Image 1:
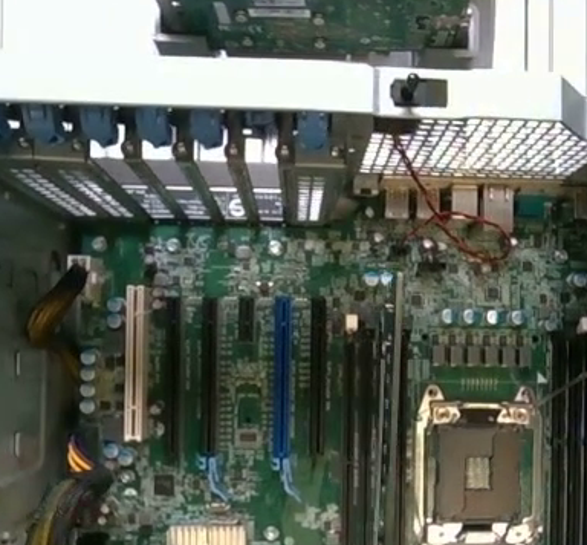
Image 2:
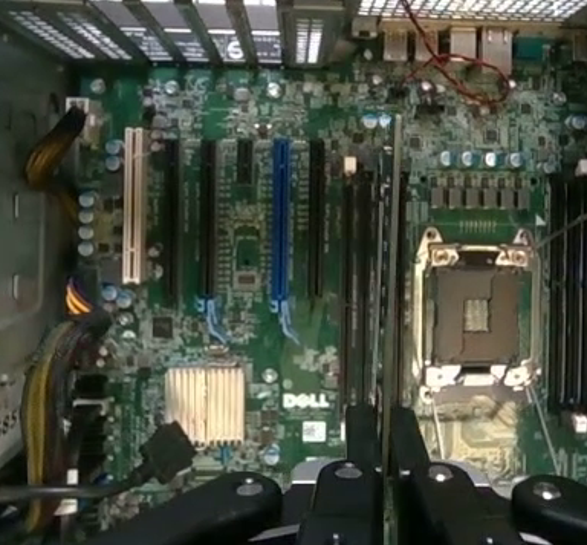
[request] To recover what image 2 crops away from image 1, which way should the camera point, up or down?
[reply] up
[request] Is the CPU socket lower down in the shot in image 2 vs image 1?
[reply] no
